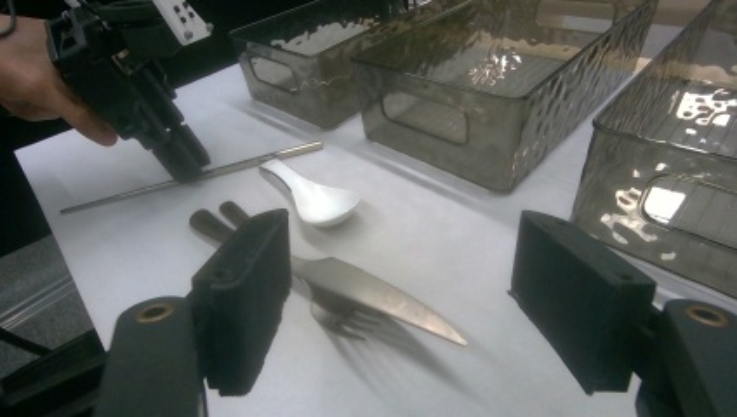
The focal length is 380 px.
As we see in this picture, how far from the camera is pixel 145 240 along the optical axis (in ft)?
0.962

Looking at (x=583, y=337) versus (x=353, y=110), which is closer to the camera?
(x=583, y=337)

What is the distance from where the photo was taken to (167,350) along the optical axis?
0.181 feet

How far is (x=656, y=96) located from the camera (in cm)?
28.1

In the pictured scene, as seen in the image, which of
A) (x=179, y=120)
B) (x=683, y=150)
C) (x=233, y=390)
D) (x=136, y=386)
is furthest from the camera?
(x=179, y=120)

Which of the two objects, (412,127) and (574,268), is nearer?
(574,268)

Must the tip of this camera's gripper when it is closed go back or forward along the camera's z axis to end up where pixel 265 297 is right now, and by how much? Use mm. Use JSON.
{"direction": "back", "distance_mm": 33}

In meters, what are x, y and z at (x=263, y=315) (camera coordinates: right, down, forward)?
(-0.021, 0.022, 0.078)

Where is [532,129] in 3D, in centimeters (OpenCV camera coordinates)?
(11.3, -5.5, 25.5)

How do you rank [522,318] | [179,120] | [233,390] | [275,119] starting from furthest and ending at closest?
[275,119]
[179,120]
[522,318]
[233,390]

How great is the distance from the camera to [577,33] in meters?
0.412

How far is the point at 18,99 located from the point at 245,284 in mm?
302

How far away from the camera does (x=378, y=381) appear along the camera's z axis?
189 millimetres

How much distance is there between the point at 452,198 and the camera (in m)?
0.281

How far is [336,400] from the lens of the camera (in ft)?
0.607

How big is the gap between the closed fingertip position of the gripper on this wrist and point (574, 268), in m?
0.049

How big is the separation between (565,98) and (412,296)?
18.6 cm

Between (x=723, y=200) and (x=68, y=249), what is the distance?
42.2 cm

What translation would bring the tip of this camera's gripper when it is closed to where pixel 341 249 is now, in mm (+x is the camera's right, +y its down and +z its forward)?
(-27, 19, 147)

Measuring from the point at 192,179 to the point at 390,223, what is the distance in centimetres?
19.4

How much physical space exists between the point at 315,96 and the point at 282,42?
0.470 feet

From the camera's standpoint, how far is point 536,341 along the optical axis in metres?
0.193

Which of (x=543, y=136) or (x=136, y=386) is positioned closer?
(x=136, y=386)

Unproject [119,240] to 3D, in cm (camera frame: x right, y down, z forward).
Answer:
(-19.7, 2.5, 29.7)

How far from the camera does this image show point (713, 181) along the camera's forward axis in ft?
0.550

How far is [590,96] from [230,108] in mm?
376

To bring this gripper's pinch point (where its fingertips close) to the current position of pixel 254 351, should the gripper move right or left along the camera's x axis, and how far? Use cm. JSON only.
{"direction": "left", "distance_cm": 3.1}
